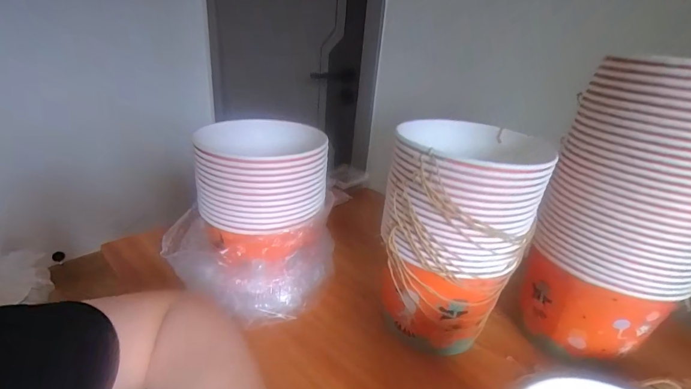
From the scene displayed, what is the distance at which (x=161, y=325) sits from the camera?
1.128 feet

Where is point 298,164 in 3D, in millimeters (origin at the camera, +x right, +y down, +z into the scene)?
(-53, -33, 385)

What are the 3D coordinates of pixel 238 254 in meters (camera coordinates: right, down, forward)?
(-0.119, 0.066, 0.382)

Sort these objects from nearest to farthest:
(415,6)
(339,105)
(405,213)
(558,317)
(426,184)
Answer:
(426,184)
(405,213)
(558,317)
(415,6)
(339,105)

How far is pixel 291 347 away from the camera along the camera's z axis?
0.41 metres

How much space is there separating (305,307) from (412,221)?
0.20 m

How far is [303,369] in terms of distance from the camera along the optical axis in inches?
15.59

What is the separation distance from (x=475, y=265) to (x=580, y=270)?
13.1 cm

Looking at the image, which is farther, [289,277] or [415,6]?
[415,6]

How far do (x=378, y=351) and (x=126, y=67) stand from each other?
650 mm

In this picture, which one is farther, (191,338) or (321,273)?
(321,273)

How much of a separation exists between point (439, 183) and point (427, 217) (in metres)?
0.04

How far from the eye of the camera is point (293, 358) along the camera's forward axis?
404 millimetres

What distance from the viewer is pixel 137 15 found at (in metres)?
0.46

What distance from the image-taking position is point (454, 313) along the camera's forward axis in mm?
388

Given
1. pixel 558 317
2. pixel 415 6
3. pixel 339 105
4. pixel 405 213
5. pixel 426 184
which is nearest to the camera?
pixel 426 184

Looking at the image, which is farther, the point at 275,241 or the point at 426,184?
the point at 275,241

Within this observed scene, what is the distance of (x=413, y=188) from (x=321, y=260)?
181 mm

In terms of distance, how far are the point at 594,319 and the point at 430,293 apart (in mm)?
186

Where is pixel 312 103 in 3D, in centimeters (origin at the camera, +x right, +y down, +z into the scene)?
(-7.9, -21.6, 81.8)

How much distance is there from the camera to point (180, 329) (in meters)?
0.34

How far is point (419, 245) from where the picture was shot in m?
0.36

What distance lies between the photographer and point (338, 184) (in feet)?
2.60
